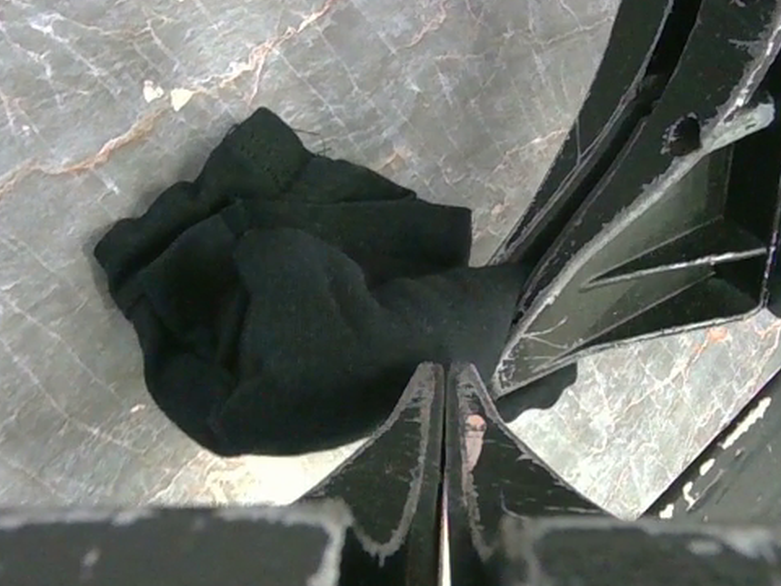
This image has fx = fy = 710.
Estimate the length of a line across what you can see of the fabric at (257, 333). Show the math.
True size ~ 9.6 cm
Opposite edges: (163, 410), (423, 200)
Size in pixels = sqrt((423 - 163)**2 + (410 - 200)**2) = 334 px
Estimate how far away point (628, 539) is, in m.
0.033
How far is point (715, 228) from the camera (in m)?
0.184
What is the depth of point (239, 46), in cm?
19.9
